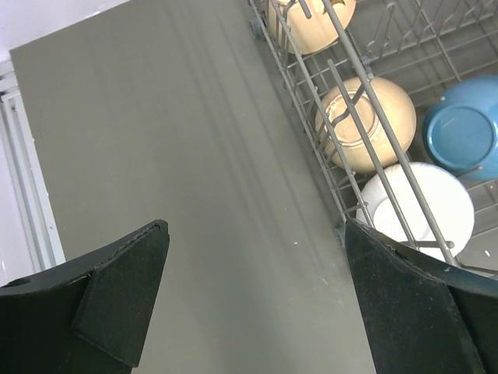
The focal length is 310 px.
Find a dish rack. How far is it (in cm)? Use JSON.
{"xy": [426, 46], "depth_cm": 44.6}
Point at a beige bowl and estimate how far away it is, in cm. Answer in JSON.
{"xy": [397, 104], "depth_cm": 32.3}
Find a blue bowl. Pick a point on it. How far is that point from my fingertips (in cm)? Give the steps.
Where the fingertips would meet: at (255, 226), depth ≈ 14.9 cm
Blue bowl: at (461, 128), depth ≈ 31.5 cm
Ahead = object depth - fingertip depth = 31.5 - 14.9 = 16.6 cm
Right of the fingertips ≈ 21.7 cm
Down from the fingertips ≈ -8.1 cm
Distance = √(ahead² + right² + down²) = √(16.6² + 21.7² + (-8.1)²) = 28.5 cm
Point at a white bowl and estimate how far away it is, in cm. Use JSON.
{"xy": [448, 199], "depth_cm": 29.2}
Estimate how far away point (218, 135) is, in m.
0.45
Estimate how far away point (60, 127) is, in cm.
47.4
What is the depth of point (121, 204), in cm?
44.4
